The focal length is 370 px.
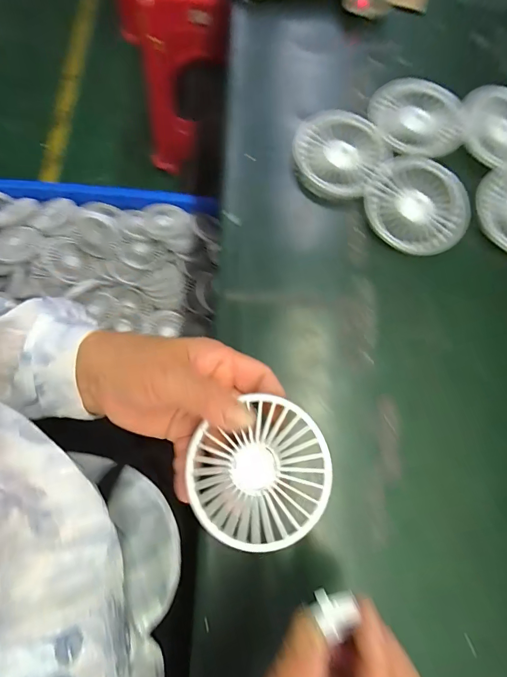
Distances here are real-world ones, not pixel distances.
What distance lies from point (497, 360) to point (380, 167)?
0.208m

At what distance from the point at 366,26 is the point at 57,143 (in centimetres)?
117.5

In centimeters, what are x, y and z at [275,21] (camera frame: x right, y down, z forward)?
(2.6, -36.7, 43.2)

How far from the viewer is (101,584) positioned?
22.4 centimetres

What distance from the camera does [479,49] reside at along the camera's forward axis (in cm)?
41.7

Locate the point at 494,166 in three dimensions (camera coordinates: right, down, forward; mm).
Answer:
(238, -170, 368)

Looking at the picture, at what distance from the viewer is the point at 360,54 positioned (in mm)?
422

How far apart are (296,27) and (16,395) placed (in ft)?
1.605

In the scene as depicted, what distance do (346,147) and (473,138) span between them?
127 mm

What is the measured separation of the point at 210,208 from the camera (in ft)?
2.450

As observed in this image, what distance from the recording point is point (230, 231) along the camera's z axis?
36.4cm

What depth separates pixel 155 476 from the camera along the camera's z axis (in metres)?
0.382

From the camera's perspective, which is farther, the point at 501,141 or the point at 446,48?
the point at 446,48

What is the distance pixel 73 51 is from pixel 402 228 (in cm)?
155.9

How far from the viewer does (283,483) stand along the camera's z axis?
220 mm

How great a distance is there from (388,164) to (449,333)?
0.562ft

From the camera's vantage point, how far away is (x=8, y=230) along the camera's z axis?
0.725m

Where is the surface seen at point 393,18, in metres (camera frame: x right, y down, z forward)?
(0.161, -0.367, 0.429)

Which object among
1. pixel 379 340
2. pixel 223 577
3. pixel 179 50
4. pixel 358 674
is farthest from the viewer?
pixel 179 50

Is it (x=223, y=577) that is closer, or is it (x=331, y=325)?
(x=223, y=577)

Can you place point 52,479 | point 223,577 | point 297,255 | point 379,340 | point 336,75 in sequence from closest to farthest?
point 52,479 → point 223,577 → point 379,340 → point 297,255 → point 336,75

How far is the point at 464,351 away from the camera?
32.5cm

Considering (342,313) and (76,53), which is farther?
(76,53)
